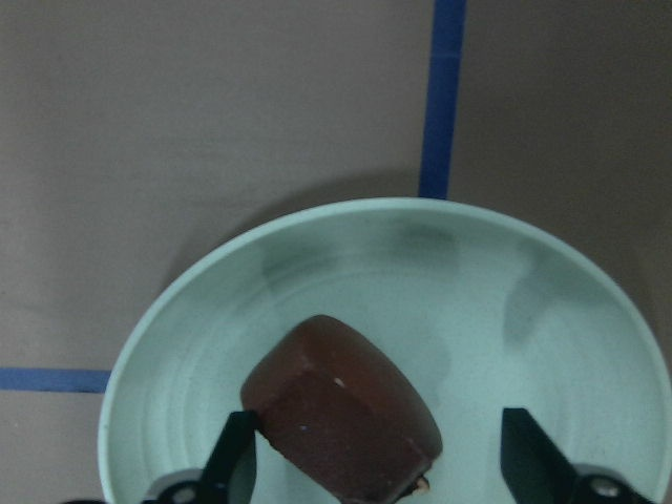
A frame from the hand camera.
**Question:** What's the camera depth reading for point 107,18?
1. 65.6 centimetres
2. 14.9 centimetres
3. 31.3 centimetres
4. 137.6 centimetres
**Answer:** 2

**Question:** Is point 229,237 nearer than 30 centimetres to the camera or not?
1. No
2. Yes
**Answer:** 2

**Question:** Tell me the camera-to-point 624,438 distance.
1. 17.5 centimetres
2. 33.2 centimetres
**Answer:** 1

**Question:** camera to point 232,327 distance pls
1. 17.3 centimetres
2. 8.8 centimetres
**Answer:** 1

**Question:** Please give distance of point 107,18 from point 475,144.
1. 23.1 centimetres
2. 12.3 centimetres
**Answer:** 2

